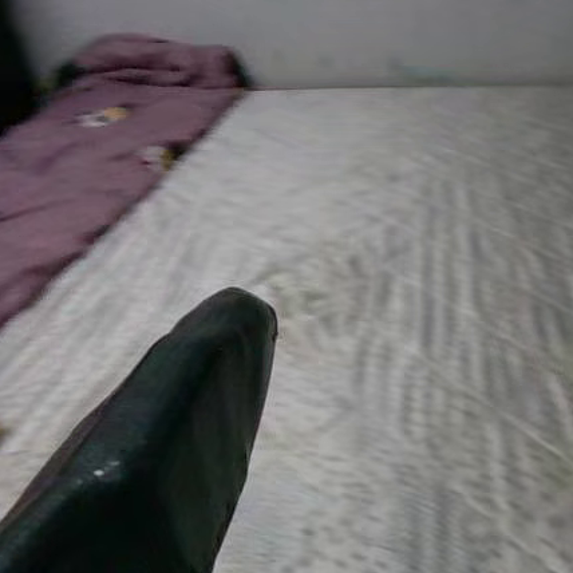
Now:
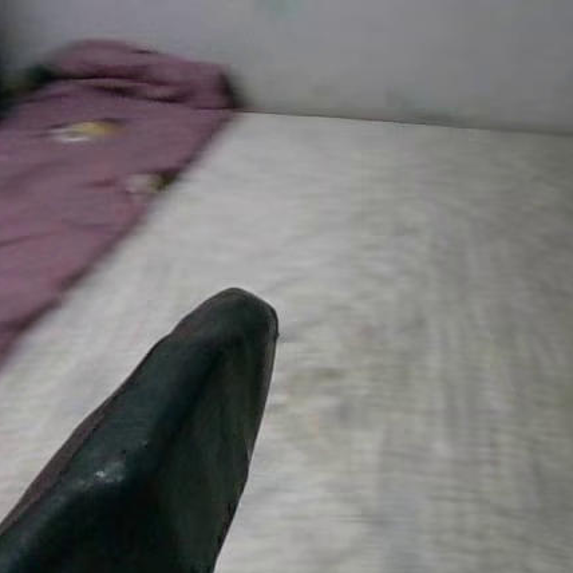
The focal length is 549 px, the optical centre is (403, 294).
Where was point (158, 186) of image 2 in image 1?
[171, 157]
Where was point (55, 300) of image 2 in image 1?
[79, 252]
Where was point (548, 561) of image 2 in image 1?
[501, 433]
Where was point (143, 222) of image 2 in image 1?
[157, 187]
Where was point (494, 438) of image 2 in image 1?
[463, 340]
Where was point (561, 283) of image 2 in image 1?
[544, 212]
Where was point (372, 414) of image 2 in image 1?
[352, 326]
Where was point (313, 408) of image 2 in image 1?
[299, 324]
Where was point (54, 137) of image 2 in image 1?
[80, 123]
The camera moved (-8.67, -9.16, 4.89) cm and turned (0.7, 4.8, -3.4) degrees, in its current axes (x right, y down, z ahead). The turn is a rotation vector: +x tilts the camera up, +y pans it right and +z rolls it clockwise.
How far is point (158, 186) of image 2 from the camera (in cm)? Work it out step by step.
Match in image 1: (171, 157)
Lens distortion: small
Without the rotation = (171, 157) rotated by (-0.7, -4.8, 3.4) degrees = (124, 143)
Parallax in y = 143 - 186 = -43 px
Pixels from centre = 143 - 294 = -151 px
Depth = (focal length * move down - pixels from centre * move ahead) / parallax = (549 * (-9.16) - (-151) * 4.89) / (-43) = (-5028.84 - (-738.39)) / (-43) = -4290.45 / (-43) = 99.8 cm
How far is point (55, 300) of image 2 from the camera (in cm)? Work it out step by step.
Match in image 1: (79, 252)
Lens distortion: small
Without the rotation = (79, 252) rotated by (-0.7, -4.8, 3.4) degrees = (17, 235)
Parallax in y = 235 - 300 = -65 px
Pixels from centre = 235 - 294 = -59 px
Depth = (focal length * move down - pixels from centre * move ahead) / parallax = (549 * (-9.16) - (-59) * 4.89) / (-65) = (-5028.84 - (-288.51)) / (-65) = -4740.33 / (-65) = 72.9 cm
